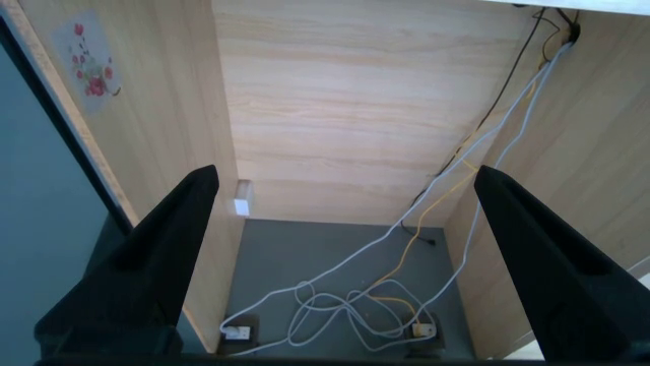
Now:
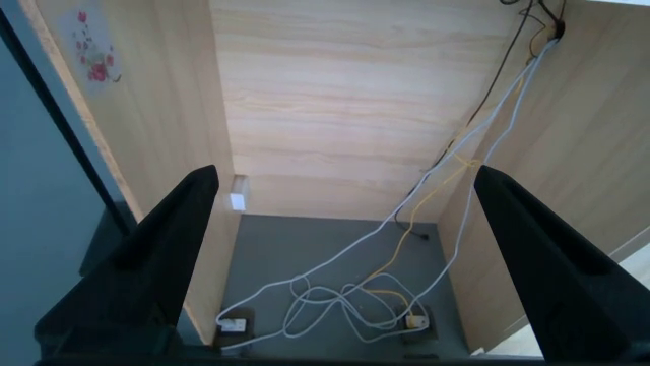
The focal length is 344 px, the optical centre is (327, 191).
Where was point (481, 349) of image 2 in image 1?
[490, 358]
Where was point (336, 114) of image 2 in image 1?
[342, 119]
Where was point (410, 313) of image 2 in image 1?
[417, 321]
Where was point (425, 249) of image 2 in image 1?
[432, 255]
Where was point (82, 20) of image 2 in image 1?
[79, 33]
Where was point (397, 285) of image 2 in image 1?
[404, 292]
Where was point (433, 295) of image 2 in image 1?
[440, 302]
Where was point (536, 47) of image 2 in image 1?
[549, 51]
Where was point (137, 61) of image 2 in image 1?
[138, 72]
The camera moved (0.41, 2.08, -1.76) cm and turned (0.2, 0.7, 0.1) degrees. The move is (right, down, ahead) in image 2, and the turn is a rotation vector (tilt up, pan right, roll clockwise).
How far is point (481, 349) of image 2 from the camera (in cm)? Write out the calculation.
Same point in image 1: (490, 358)
Lens distortion: small
Corrected for the turn = (490, 358) rotated by (-0.2, -0.7, -0.1) degrees = (485, 358)
Parallax in y = 358 - 349 = 9 px, too small to triangulate
Depth by eye ≈ 97.5 cm
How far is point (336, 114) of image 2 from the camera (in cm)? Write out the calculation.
Same point in image 1: (342, 119)
Lens distortion: small
Corrected for the turn = (342, 119) rotated by (-0.2, -0.7, -0.1) degrees = (338, 120)
Parallax in y = 120 - 114 = 6 px, too small to triangulate
Depth by eye ≈ 91.8 cm
